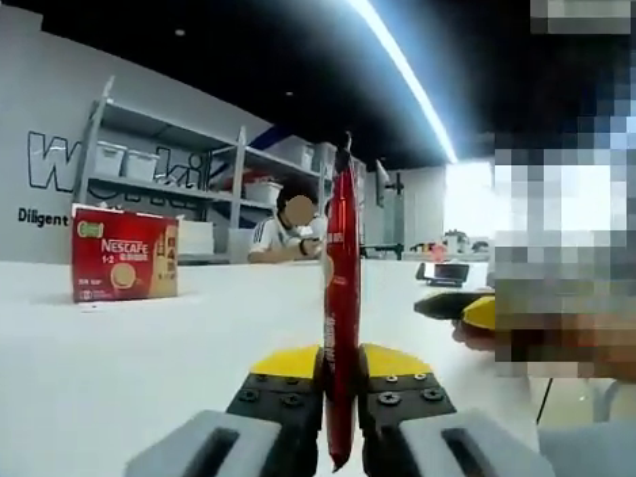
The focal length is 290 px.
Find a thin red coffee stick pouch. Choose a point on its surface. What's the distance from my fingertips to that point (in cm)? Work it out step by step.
Where the fingertips would meet: at (343, 325), depth ≈ 12.4 cm
Thin red coffee stick pouch: at (342, 232), depth ≈ 10.8 cm
Forward = object depth - fingertip depth = 10.8 - 12.4 = -1.6 cm
Right of the fingertips ≈ 0.0 cm
Down from the fingertips ≈ -4.4 cm
Distance = √(forward² + right² + down²) = √((-1.6)² + 0.0² + (-4.4)²) = 4.7 cm
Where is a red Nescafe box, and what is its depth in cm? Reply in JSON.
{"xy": [122, 251], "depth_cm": 41.7}
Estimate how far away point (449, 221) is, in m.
4.790
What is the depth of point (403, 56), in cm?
236.5
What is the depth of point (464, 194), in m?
4.780
